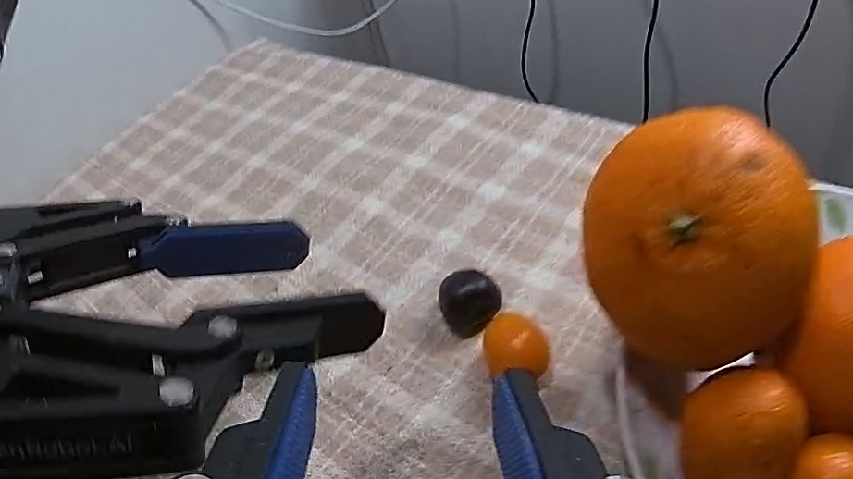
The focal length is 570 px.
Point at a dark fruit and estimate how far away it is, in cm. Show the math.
Pixel: (468, 293)
Endpoints: (446, 322), (490, 278)
Span in the image = sqrt((490 - 446)^2 + (322 - 278)^2) = 62 px
True span ≈ 2.4 cm
Distance from the camera = focal length * true span / span in the image = 570 * 2.4 / 62 = 22.1 cm
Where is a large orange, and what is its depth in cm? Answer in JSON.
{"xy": [699, 214], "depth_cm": 12.4}
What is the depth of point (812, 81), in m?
0.34
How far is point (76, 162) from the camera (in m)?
0.41
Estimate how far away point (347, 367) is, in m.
0.23
